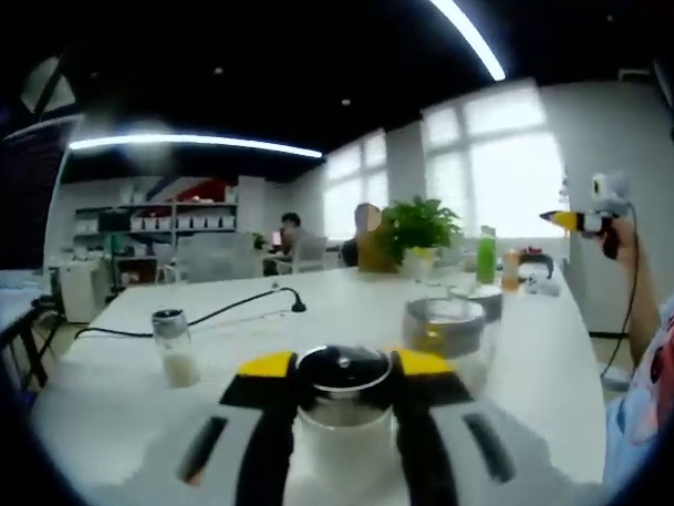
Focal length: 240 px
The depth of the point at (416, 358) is 10 centimeters.
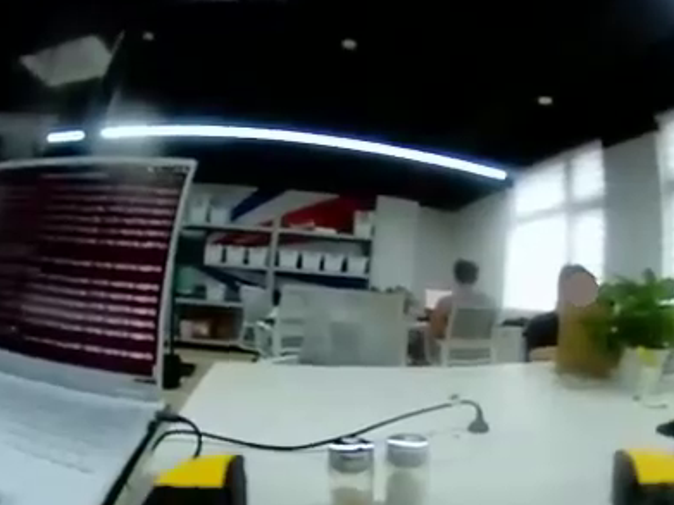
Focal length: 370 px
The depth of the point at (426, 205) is 529 centimeters.
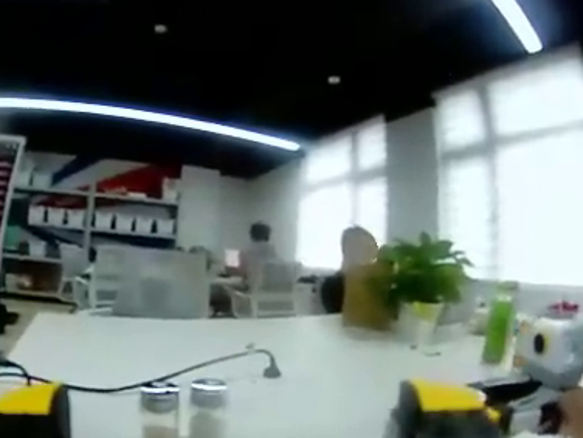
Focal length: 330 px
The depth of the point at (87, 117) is 383 centimeters.
